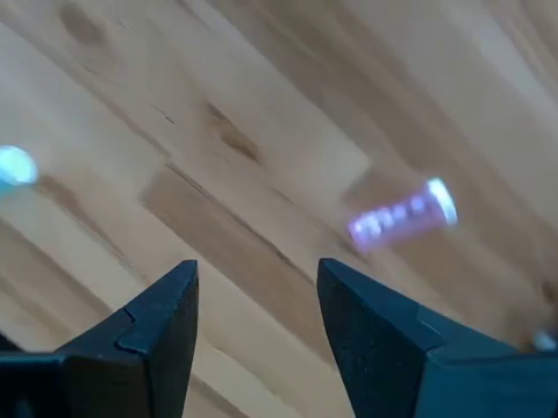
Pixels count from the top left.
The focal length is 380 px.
If the white cap @ (15,167) shifted slightly left in the frame, would the horizontal distance between the white cap @ (15,167) and the pink bottle @ (385,225) shrink?
A) yes
B) no
B) no
Would someone who claims the pink bottle @ (385,225) lies left of the image centre be mistaken?
A) no
B) yes
B) yes
Going to the white cap @ (15,167) and then back again, does the gripper move leftward first, in the camera's view?
A) no
B) yes
B) yes
